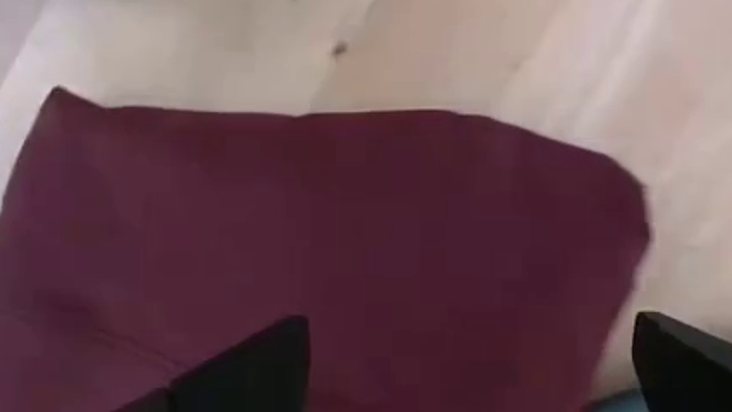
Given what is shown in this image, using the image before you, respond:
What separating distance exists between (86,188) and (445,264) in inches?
4.12

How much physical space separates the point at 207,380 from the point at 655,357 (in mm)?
73

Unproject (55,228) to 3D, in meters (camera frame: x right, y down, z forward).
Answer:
(-0.088, 0.007, 0.167)

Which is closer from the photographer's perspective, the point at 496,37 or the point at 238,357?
the point at 238,357

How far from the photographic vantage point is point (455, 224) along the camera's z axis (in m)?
0.145

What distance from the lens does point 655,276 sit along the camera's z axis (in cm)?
13.9

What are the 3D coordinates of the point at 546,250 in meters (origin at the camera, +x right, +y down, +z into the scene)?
(0.047, 0.012, 0.140)

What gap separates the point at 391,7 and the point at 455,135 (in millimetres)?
41

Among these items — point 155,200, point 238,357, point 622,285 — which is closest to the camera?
point 238,357

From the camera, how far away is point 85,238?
166 mm

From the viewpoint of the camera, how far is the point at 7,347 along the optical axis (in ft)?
0.541

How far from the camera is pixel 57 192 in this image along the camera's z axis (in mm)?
168

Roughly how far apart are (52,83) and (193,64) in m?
0.046

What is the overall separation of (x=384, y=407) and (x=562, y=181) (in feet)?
0.248

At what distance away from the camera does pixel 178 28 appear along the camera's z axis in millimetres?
172

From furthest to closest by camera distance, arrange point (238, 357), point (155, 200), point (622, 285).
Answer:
point (155, 200), point (622, 285), point (238, 357)

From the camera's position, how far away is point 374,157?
153 millimetres

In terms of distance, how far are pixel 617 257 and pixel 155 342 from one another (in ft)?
0.417

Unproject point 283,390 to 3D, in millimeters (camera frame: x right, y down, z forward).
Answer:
(-13, 30, 90)

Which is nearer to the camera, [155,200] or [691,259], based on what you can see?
[691,259]

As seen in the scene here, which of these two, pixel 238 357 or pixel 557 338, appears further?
pixel 557 338

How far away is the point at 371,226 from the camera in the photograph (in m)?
0.150

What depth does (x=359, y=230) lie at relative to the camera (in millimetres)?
151
